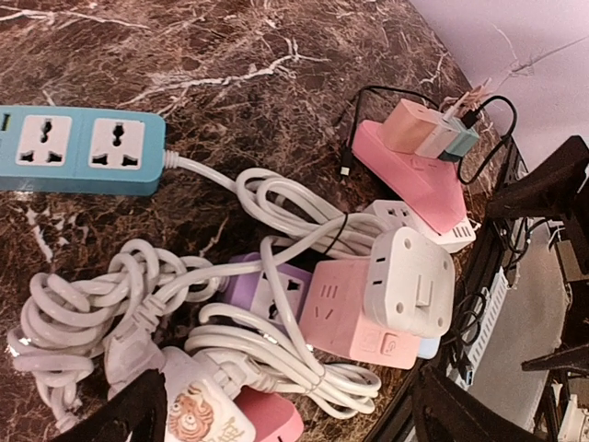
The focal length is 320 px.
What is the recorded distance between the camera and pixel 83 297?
141 mm

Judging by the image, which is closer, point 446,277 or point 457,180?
point 446,277

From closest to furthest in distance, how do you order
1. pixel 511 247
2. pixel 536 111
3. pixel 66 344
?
pixel 66 344, pixel 511 247, pixel 536 111

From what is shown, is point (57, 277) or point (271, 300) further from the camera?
point (271, 300)

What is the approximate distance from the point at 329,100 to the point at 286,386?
0.265 meters

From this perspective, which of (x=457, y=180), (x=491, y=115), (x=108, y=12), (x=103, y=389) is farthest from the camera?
(x=491, y=115)

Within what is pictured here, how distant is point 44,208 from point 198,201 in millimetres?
112

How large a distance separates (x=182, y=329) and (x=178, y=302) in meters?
0.030

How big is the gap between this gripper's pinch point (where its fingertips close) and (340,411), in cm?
18.6

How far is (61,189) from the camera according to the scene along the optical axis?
0.170 metres

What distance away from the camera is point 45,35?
0.584ft

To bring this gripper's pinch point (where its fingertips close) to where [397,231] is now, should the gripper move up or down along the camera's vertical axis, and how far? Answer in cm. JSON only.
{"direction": "up", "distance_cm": 4.9}

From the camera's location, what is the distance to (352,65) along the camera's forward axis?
33.7 cm

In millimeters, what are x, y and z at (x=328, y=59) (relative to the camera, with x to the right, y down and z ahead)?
(47, -182, 320)

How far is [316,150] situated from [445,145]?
13.7 centimetres

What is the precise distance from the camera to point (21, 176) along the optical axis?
0.460ft

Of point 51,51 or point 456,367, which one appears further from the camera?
point 456,367

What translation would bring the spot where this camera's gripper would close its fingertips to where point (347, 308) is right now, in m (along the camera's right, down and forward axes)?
(0.032, -0.005, 0.079)

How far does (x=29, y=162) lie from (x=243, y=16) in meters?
0.247

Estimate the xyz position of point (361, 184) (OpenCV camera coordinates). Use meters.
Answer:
(0.073, -0.037, 0.303)

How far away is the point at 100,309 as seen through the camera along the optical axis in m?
0.153

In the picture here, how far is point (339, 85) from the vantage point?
0.319 metres

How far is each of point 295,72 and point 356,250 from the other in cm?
18.6

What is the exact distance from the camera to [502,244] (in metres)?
0.431

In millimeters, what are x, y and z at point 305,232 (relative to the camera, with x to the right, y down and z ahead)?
(13, 7, 220)

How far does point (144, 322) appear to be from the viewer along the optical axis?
0.145 meters

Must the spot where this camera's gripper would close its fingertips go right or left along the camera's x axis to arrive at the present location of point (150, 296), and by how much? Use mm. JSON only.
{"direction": "left", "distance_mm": 74}
